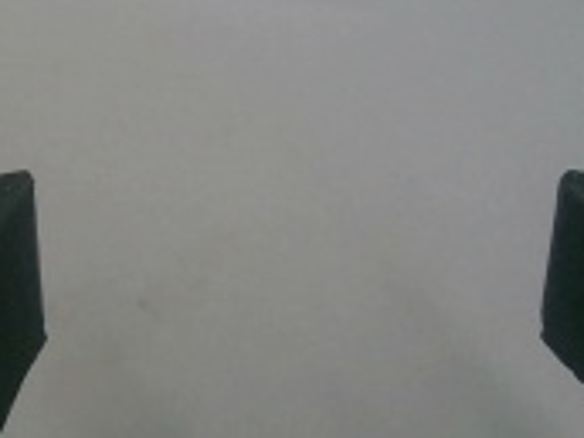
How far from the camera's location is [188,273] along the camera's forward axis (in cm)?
18.8

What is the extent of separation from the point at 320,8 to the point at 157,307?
5.83 inches

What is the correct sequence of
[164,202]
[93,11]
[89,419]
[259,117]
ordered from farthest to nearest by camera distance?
[93,11]
[259,117]
[164,202]
[89,419]

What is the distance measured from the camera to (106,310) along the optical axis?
17.8 centimetres

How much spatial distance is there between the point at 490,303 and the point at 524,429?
0.033m

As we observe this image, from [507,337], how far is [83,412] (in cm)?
10.2

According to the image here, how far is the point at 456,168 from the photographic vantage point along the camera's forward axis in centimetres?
22.7

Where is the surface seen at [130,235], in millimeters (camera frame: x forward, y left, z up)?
(194, 43, -4)

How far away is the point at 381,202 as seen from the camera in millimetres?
214

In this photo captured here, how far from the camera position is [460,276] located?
199 mm

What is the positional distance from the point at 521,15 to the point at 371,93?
8.4cm

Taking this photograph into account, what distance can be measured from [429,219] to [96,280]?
9.3 cm

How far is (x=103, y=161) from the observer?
0.690 feet

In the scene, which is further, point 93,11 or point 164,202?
point 93,11

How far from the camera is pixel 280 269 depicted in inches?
7.57

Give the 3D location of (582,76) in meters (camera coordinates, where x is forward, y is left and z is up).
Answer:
(0.266, -0.100, 0.050)

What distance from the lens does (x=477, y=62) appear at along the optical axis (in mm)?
265

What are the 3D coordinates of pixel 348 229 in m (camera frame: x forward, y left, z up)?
(0.205, -0.015, -0.003)

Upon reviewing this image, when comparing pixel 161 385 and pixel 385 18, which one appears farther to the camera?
pixel 385 18

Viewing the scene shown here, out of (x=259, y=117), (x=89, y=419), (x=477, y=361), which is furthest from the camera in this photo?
(x=259, y=117)

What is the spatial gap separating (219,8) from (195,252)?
0.386 ft

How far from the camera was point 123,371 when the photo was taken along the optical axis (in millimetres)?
167

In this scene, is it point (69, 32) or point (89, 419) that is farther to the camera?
point (69, 32)
